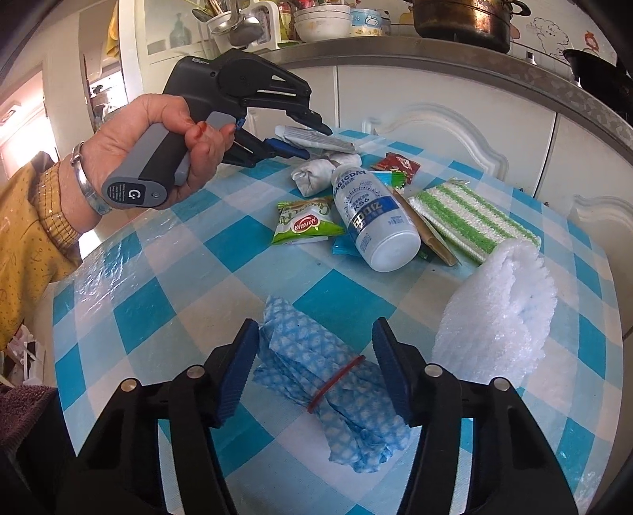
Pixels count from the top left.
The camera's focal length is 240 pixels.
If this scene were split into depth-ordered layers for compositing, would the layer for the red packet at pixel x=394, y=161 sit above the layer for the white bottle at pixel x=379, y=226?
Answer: no
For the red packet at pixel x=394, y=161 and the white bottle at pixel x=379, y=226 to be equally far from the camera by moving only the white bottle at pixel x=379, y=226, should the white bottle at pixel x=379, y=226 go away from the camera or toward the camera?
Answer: away from the camera
